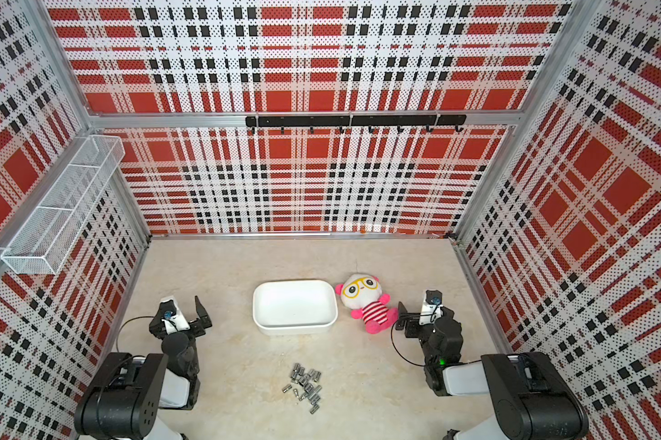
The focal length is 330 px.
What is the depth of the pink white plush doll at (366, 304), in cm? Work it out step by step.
Endpoints: (351, 314), (382, 293)
Physical size: about 11.5 cm
Size in the image = sqrt((382 - 351)^2 + (314 - 293)^2) = 37 px
Distance = focal length * physical size / size in the image = 330 * 11.5 / 37 = 102.6 cm
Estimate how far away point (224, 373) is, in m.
0.905
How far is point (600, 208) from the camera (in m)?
0.712
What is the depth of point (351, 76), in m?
0.847
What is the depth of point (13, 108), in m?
0.685
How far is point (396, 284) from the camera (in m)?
1.100
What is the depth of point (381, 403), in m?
0.855
